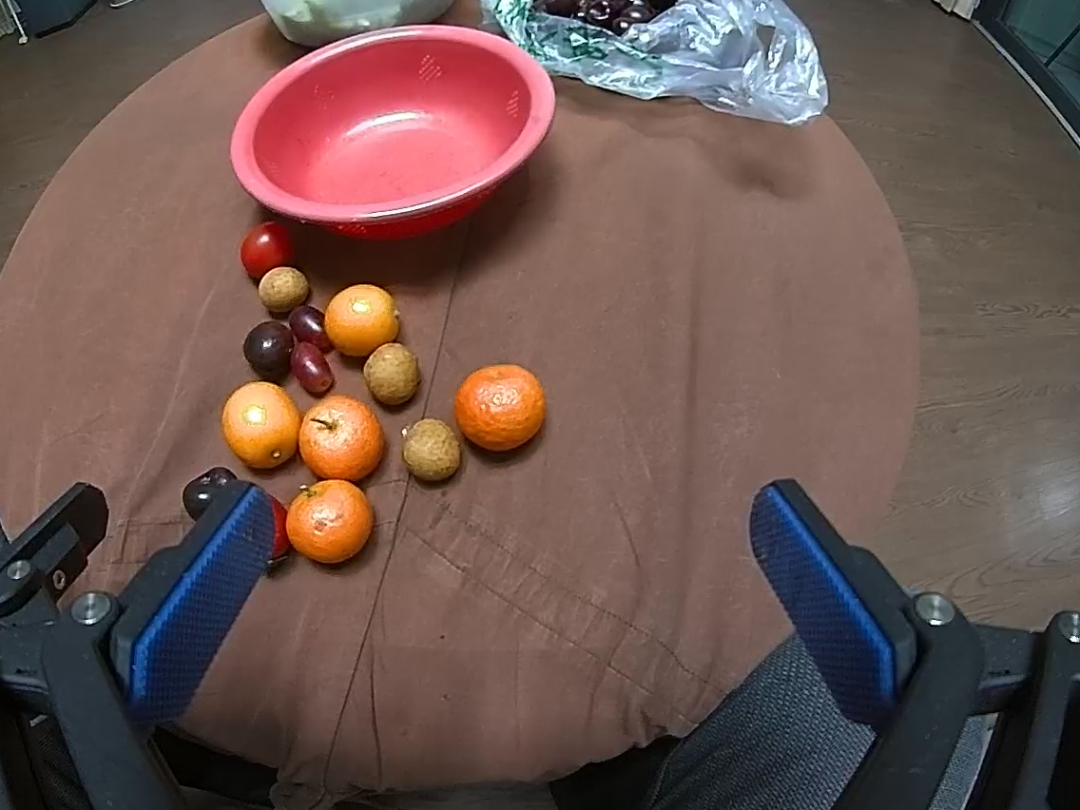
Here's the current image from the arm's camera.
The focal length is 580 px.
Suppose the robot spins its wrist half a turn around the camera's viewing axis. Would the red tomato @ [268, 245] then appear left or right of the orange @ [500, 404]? right
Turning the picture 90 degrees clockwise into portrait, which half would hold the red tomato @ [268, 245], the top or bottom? top
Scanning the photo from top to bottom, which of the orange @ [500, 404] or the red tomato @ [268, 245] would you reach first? the red tomato
